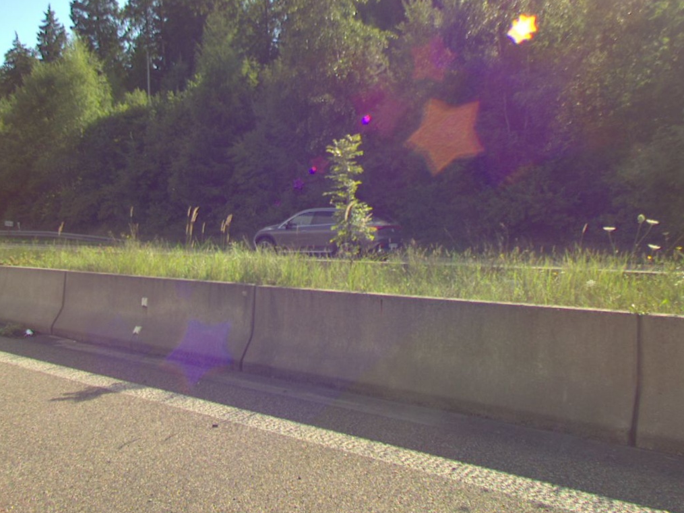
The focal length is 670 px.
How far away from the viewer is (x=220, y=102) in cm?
3845

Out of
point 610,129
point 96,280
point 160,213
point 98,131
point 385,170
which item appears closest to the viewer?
point 96,280

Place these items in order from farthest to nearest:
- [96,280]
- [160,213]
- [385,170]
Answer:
[160,213] > [385,170] > [96,280]

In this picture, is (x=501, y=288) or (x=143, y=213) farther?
(x=143, y=213)

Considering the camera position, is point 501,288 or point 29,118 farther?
point 29,118

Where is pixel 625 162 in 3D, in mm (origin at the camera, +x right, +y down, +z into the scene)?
(10375, -3416, 26528)

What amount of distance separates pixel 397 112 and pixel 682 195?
11.0 meters

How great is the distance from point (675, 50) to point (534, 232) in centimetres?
778

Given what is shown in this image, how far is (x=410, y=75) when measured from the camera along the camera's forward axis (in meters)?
29.3

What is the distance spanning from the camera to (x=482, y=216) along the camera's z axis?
28099 mm

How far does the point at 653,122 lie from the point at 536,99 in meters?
4.41

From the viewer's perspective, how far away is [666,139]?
83.7 ft

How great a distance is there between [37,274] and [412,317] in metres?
5.98

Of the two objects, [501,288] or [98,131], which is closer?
[501,288]

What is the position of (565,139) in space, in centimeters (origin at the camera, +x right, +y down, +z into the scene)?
(893, -465, 2871)

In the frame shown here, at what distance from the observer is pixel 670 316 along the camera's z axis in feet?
15.8

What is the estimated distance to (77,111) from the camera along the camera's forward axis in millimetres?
44972

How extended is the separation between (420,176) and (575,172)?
605 cm

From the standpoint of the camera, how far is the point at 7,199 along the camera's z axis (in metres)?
51.6

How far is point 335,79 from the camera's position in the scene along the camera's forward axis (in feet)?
104

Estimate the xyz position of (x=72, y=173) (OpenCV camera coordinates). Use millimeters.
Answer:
(-19199, -5708, 45622)

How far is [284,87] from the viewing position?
3436 centimetres

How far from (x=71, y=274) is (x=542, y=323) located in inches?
242
